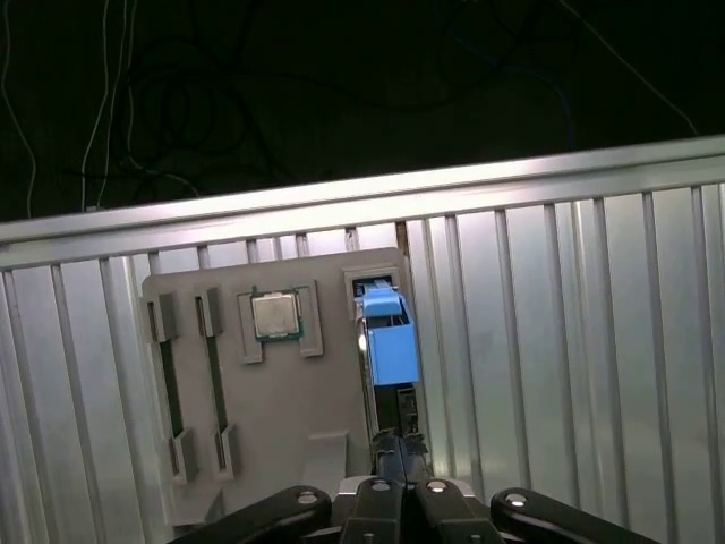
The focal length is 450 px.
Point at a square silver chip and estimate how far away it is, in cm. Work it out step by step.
Position in the image: (275, 308)
Endpoints: (273, 292), (278, 337)
Size in the image = √((278 - 273)² + (337 - 292)²) = 45 px
True size ≈ 3.5 cm
Depth = focal length · true size / size in the image = 450 · 3.5 / 45 = 35.0 cm
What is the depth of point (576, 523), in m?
0.103
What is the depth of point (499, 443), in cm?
36.7
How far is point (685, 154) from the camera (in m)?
0.351
